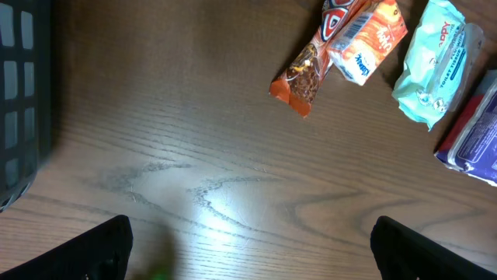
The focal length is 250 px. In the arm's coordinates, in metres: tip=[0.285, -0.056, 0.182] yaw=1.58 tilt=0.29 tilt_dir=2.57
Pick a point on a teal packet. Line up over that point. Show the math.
Teal packet: at (447, 40)
Spot straight below the gripper: (222, 133)
Error right in the picture ≈ 0.225 m
Error up in the picture ≈ 0.100 m
Picture right, in the arm's axes = (cos(yaw), sin(yaw)) = (cos(1.58), sin(1.58)) = (-0.009, 1.000)
Picture up, in the arm's axes = (-sin(yaw), cos(yaw)) = (-1.000, -0.009)
Move = error right × picture right + error up × picture up = 0.225 × (-0.009, 1.000) + 0.100 × (-1.000, -0.009) = (-0.102, 0.224) m
New position = tip + move = (0.285, -0.056) + (-0.102, 0.224) = (0.183, 0.168) m
Distance to move = √((-0.102)² + 0.224²) = 0.246 m
Lined up already (within 0.02 m)? 0.246 ≥ 0.02, so no
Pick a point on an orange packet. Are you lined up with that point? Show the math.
Orange packet: at (366, 40)
Spot straight below the gripper: (222, 133)
Error right in the picture ≈ 0.133 m
Error up in the picture ≈ 0.095 m
Picture right, in the arm's axes = (cos(yaw), sin(yaw)) = (cos(1.58), sin(1.58)) = (-0.009, 1.000)
Picture up, in the arm's axes = (-sin(yaw), cos(yaw)) = (-1.000, -0.009)
Move = error right × picture right + error up × picture up = 0.133 × (-0.009, 1.000) + 0.095 × (-1.000, -0.009) = (-0.096, 0.132) m
New position = tip + move = (0.285, -0.056) + (-0.096, 0.132) = (0.189, 0.076) m
Distance to move = √((-0.096)² + 0.132²) = 0.163 m
Lined up (within 0.02 m)? 0.163 ≥ 0.02, so no
